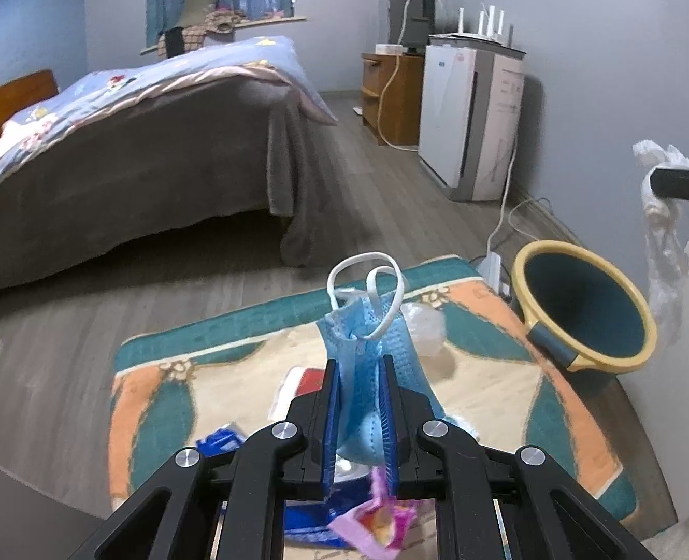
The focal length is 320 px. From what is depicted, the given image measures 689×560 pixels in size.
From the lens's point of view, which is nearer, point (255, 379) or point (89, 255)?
point (255, 379)

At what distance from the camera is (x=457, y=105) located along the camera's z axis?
2.978ft

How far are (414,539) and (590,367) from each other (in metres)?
0.267

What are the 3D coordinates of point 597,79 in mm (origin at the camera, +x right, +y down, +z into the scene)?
(695, -577, 542)

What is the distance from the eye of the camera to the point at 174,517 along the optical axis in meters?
0.043

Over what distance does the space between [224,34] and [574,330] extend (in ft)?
10.989

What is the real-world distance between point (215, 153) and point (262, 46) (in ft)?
1.149

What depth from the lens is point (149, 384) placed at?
30.5 centimetres

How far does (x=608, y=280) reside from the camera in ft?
1.338

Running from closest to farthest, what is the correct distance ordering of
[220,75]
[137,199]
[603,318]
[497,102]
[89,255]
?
1. [603,318]
2. [220,75]
3. [137,199]
4. [89,255]
5. [497,102]

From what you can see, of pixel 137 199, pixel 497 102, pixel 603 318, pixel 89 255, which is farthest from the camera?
pixel 497 102

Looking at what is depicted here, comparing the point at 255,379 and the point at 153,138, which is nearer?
the point at 255,379

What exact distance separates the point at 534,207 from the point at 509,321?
83.6 centimetres

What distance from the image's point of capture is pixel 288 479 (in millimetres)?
61

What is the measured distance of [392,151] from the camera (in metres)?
1.503

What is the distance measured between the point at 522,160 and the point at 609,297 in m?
0.789

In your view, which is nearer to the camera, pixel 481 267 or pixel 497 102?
pixel 481 267

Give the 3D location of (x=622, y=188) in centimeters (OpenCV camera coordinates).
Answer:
(73.3, -25.4, 57.8)

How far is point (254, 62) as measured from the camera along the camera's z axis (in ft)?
1.966

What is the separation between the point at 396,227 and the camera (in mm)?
967

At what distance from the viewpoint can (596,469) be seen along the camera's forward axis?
0.660ft

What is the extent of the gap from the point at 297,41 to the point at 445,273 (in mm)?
3077

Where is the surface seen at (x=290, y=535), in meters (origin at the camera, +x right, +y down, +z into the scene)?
(-0.046, 0.201, 0.190)
